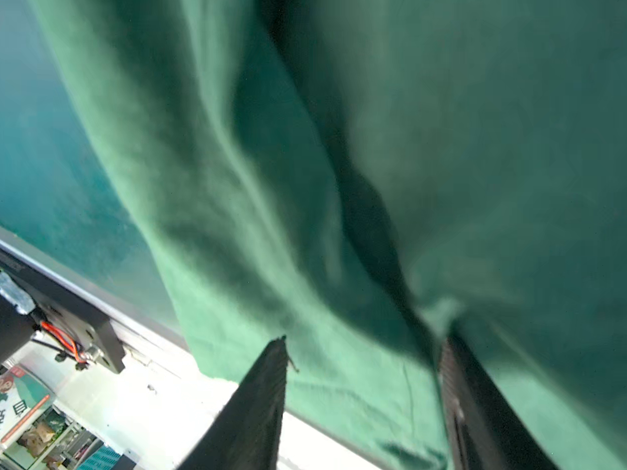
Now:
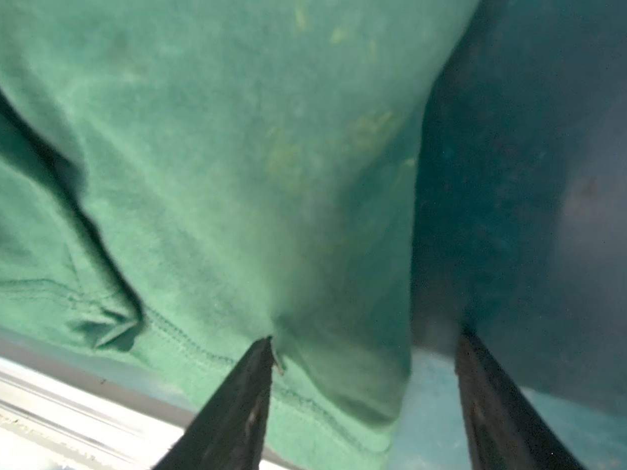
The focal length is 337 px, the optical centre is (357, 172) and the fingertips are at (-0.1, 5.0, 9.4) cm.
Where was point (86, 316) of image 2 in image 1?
[404, 444]
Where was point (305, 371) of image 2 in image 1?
out of view
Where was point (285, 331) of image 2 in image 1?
out of view
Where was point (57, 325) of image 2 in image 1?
[364, 437]
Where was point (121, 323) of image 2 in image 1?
[440, 462]
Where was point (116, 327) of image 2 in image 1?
[436, 465]
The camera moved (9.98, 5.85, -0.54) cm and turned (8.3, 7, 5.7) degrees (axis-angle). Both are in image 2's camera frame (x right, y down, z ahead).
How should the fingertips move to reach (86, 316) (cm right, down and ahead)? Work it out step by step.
In image 1: (404, 444)
Lens distortion: small
With the camera's turn undone = (404, 444) rotated by (-8.3, -7, -5.7) degrees = (399, 525)
Shift in x = 399 - 86 = 313 px
Pixels from centre = 399 - 357 = 42 px
Depth = (focal length × move right - pixels from centre × move ahead) / shift = (337 × 9.98 - 42 × (-0.54)) / 313 = (3363.26 - (-22.68)) / 313 = 3385.94 / 313 = 10.8 cm
Right of the camera ≈ -8.7 cm
Down from the camera ≈ 4.4 cm
From the fingertips = (right, down, depth) - fingertips = (-8.7, 4.4, 10.8) - (-0.1, 5.0, 9.4) = (-8.6, -0.6, 1.4) cm
Between the fingers? no
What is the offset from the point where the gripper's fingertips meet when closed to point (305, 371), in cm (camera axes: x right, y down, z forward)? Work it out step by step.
In image 1: out of view, so can't triangulate
Depth ≈ 9.5 cm
Right of the camera ≈ -1.5 cm
Down from the camera ≈ 5.3 cm
From the fingertips = (right, down, depth) - fingertips = (-1.5, 5.3, 9.5) - (-0.1, 5.0, 9.4) = (-1.4, 0.3, 0.1) cm
Between the fingers? yes
